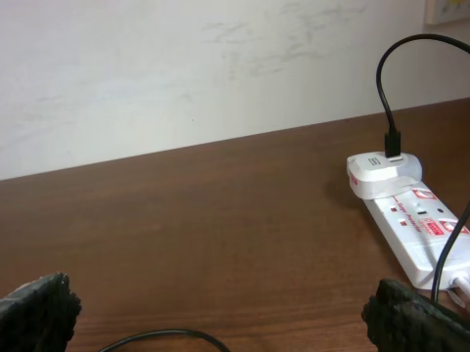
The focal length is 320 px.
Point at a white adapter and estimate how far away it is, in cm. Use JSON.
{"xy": [382, 176], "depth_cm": 33.1}
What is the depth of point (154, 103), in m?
0.602
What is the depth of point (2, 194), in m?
0.620
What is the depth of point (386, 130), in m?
0.535
